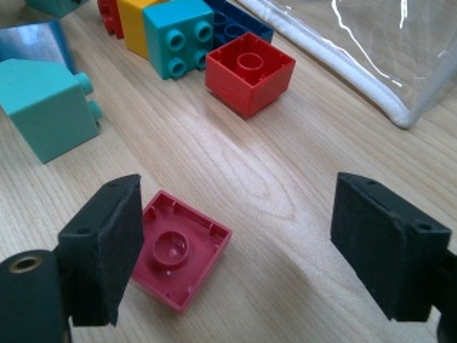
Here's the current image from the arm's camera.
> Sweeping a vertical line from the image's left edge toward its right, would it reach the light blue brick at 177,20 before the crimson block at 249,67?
yes
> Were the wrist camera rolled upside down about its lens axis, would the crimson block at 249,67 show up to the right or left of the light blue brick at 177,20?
left
